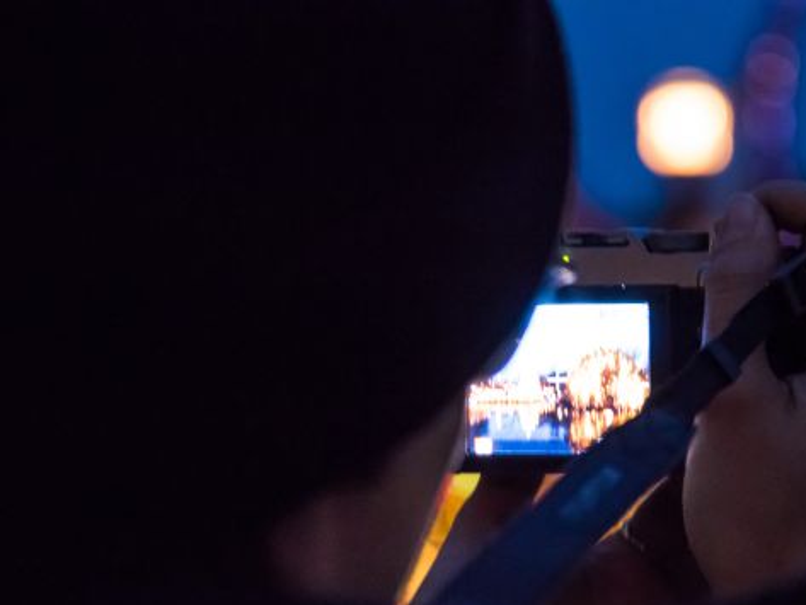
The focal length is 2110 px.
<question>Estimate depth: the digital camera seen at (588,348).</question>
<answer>about 70.2 cm</answer>
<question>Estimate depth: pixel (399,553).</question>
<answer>about 43.3 cm</answer>
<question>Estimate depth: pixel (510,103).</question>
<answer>about 40.8 cm</answer>
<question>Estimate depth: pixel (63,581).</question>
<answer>about 38.4 cm</answer>
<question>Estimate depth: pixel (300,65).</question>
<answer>about 39.3 cm</answer>
